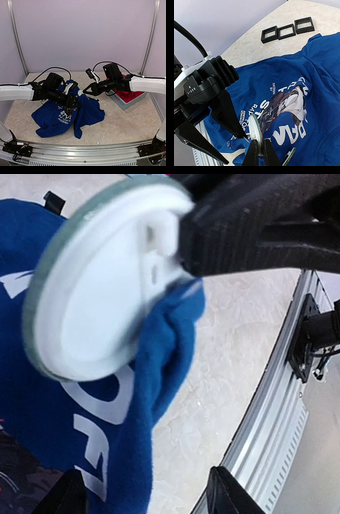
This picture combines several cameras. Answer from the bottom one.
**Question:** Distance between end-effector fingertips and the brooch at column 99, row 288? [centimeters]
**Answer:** 7.8

